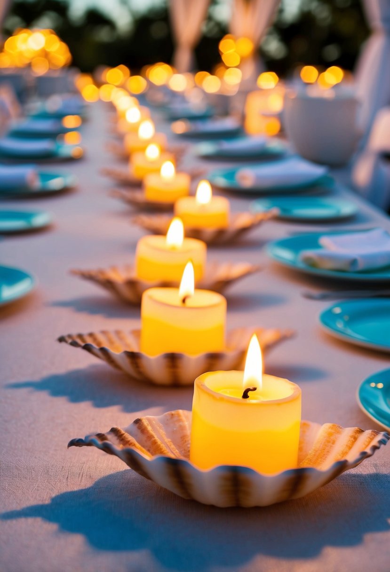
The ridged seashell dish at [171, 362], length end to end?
About 0.133 m
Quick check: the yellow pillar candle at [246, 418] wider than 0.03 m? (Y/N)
Y
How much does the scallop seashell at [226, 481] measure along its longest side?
About 0.146 m
